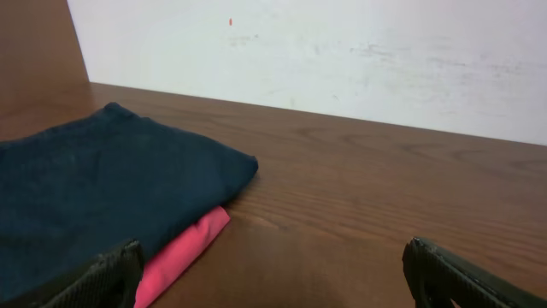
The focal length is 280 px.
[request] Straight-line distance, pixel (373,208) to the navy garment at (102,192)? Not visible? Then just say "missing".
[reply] Approx. 31.3 centimeters.
